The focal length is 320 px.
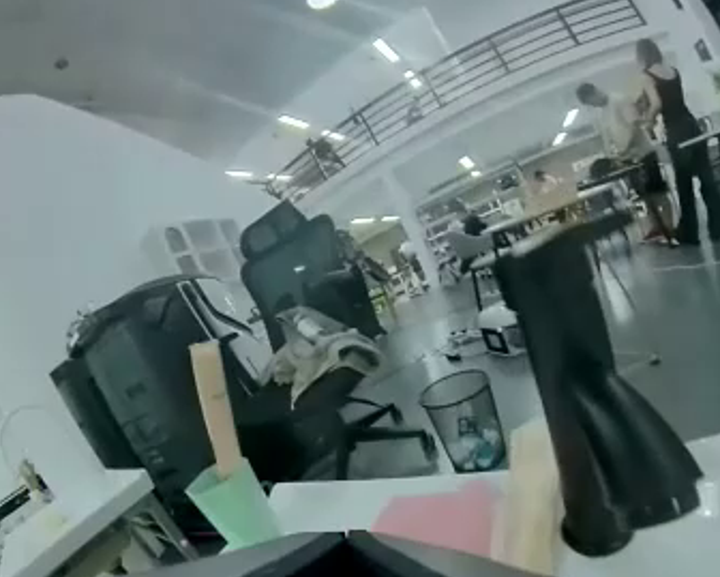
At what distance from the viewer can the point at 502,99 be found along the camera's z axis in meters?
4.993

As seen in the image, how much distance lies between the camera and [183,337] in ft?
3.830

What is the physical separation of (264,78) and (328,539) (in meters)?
7.572

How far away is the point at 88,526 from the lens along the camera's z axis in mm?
471

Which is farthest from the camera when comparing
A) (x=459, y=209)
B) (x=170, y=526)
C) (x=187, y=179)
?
(x=459, y=209)

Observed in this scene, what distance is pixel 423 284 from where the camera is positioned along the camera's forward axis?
610.1 cm

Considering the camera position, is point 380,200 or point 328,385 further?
point 380,200

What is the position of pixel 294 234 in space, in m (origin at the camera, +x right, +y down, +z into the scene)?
(-0.290, -0.245, 1.464)

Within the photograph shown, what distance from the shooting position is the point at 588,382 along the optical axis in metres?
0.126

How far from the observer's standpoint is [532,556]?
0.458 feet

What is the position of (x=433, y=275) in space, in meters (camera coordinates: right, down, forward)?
(1.368, -0.261, 6.034)

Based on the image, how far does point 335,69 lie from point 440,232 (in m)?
4.004

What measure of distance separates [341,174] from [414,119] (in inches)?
68.17

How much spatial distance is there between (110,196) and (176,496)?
2606 millimetres

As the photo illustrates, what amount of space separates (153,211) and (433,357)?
2808 mm

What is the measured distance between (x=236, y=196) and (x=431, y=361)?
3.095 meters

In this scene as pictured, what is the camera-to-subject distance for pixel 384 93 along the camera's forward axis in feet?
20.307

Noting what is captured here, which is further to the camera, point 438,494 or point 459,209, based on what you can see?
point 459,209

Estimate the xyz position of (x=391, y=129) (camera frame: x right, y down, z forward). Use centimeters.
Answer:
(59.9, -309.6, 625.3)

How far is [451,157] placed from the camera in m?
5.690

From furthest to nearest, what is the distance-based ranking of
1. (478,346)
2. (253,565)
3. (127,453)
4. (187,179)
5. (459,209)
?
(459,209)
(187,179)
(478,346)
(127,453)
(253,565)

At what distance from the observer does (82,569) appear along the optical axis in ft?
1.397

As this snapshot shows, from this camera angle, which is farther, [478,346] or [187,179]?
[187,179]
